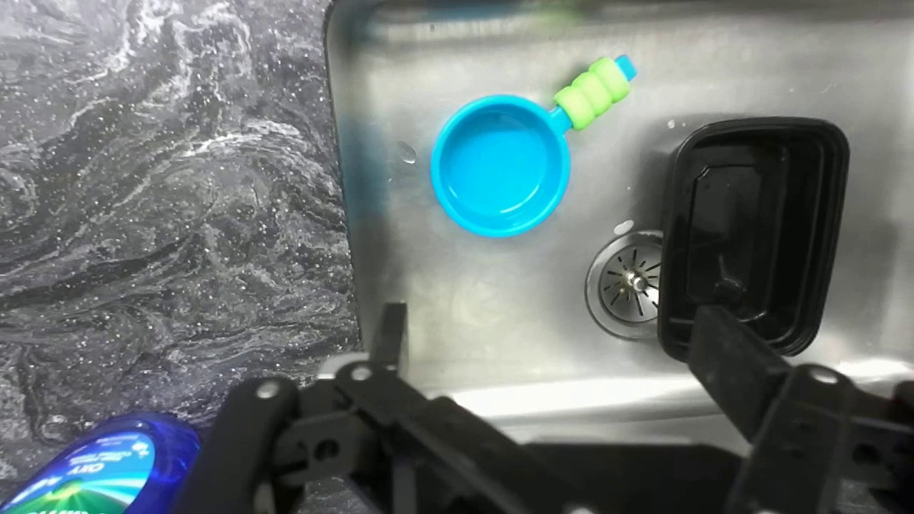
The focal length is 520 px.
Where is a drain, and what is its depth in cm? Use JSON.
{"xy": [623, 275], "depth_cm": 52.3}
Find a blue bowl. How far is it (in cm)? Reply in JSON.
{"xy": [500, 154], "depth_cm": 47.1}
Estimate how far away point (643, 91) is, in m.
0.47
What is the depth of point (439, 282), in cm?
51.6
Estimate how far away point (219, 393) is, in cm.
37.5
